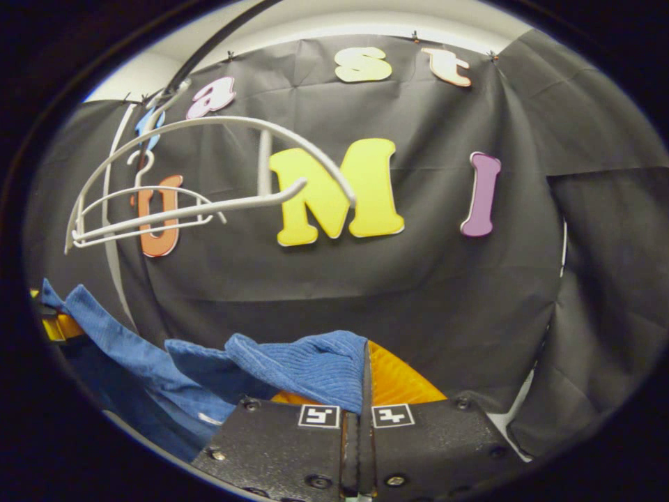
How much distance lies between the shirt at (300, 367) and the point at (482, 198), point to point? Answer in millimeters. 690
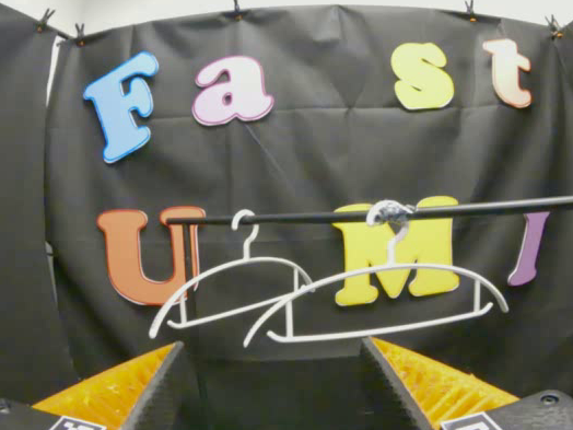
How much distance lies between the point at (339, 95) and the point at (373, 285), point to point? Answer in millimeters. 556
